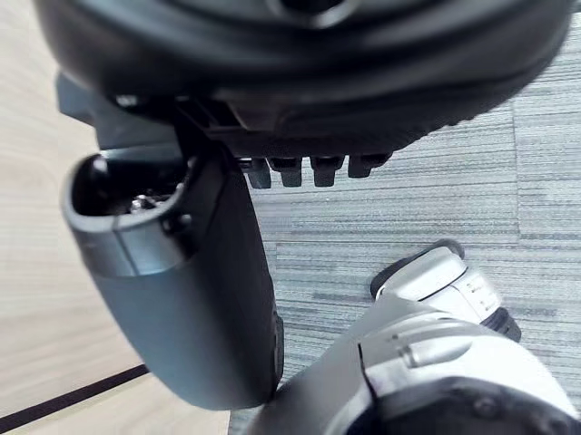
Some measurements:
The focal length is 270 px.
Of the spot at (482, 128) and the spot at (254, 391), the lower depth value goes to the spot at (254, 391).
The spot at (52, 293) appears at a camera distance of 299 mm.
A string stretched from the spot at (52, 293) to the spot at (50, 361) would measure 74 mm.
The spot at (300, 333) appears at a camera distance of 607 mm.
